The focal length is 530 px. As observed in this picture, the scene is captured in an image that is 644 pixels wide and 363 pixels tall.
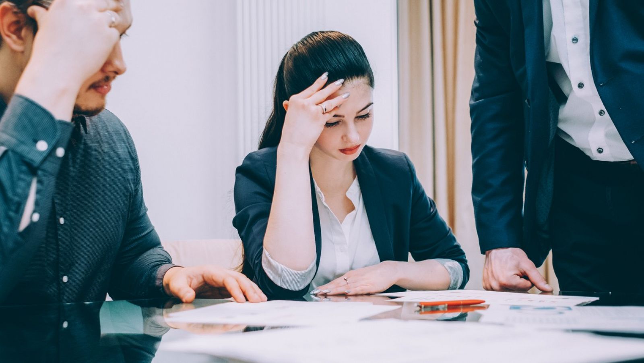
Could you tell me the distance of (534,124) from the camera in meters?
1.12

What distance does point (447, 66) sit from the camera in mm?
3066

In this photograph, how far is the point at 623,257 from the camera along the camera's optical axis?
3.63 feet

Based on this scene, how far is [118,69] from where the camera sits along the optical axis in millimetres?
945

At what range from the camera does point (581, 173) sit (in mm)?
1135

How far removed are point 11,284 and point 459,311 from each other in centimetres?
78

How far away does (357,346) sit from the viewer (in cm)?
49

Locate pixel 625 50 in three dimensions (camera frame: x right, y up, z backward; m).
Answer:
(0.59, 0.26, -1.03)

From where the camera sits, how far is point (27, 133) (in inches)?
28.5

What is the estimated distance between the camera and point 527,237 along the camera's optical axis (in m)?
1.21

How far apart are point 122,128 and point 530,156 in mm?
989

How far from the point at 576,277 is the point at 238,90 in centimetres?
226

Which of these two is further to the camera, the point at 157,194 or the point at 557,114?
the point at 157,194

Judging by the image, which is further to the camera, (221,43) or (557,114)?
(221,43)

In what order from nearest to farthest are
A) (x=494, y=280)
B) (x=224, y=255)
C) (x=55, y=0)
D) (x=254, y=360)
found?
(x=254, y=360), (x=55, y=0), (x=494, y=280), (x=224, y=255)

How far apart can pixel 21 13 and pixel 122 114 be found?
188 cm

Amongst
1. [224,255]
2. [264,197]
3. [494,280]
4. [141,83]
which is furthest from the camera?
[141,83]

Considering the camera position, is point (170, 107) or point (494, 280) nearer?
point (494, 280)

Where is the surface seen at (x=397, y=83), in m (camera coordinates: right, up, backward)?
(0.45, 0.59, -3.17)

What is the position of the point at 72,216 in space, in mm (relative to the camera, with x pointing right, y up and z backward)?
(-539, -77, -1141)

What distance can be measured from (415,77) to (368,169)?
5.98 ft

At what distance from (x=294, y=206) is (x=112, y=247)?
1.39 feet

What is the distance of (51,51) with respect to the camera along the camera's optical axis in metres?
0.73
